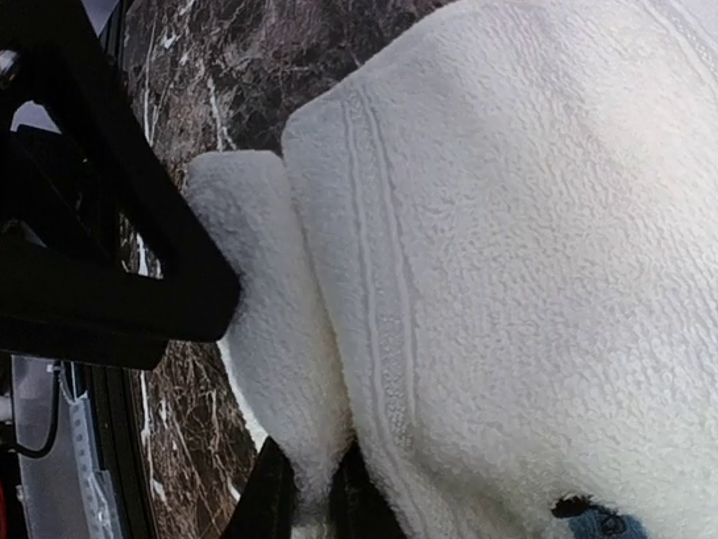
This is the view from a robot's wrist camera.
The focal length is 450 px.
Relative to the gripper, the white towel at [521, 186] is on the right.
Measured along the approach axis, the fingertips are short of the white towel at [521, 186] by 9 millimeters.
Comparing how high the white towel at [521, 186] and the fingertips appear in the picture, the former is higher.
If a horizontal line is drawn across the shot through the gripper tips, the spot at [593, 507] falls below it.
